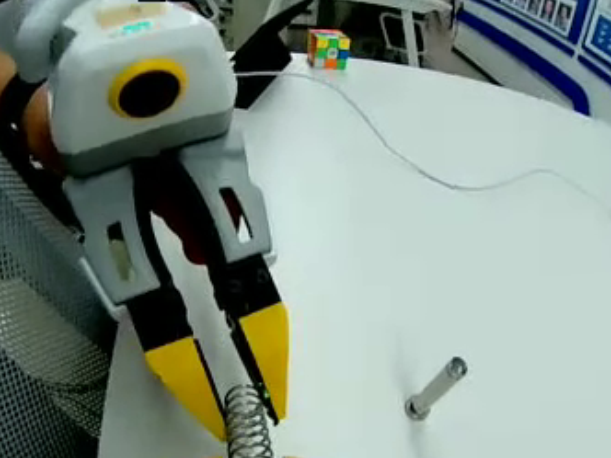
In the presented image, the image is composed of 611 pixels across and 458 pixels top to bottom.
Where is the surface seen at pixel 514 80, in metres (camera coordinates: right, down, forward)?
(1.852, -1.345, 2.890)

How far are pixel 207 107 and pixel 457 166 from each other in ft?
1.176

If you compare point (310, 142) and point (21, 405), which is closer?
point (21, 405)

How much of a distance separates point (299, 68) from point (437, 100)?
0.740ft

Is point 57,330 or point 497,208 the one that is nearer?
point 57,330

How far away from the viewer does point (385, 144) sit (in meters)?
0.426

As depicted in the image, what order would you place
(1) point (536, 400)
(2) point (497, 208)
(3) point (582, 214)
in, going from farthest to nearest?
(3) point (582, 214) → (2) point (497, 208) → (1) point (536, 400)

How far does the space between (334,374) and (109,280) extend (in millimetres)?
150

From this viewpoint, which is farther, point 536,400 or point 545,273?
point 545,273

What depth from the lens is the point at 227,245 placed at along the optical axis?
155 millimetres

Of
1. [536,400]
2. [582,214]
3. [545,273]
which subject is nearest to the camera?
[536,400]

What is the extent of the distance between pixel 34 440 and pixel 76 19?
0.215 metres

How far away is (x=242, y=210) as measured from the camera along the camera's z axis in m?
0.165

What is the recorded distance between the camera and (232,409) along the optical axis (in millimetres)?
139

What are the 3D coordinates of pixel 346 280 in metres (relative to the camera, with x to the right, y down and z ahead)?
(0.031, 0.038, 0.285)

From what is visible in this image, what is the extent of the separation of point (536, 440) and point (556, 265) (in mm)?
193

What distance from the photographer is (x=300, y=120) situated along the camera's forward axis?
0.460 meters

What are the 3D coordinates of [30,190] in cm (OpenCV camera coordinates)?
(-16.1, -2.8, 18.9)

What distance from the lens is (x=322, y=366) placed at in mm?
232

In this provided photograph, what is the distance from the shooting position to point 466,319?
0.273 m

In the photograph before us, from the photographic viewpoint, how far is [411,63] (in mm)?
1989

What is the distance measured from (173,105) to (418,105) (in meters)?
0.483

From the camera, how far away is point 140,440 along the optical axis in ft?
0.590
